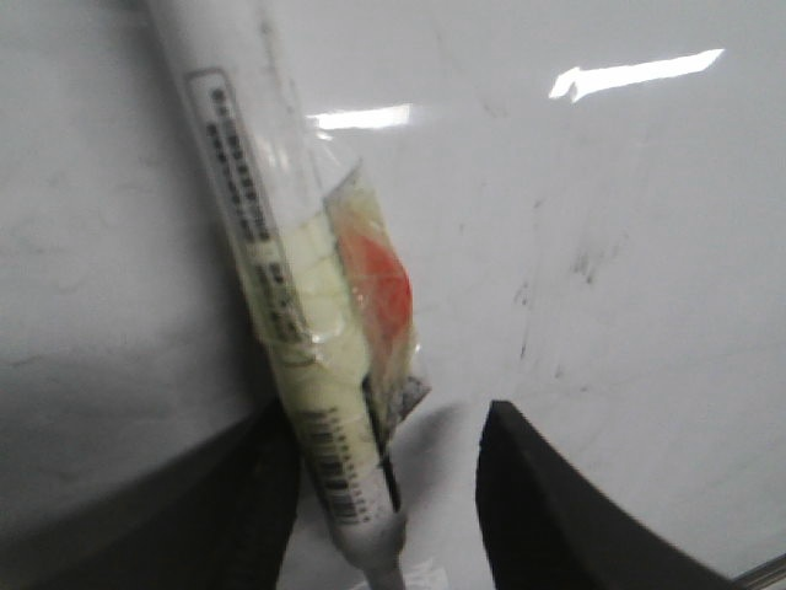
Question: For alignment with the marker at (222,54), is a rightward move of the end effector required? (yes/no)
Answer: no

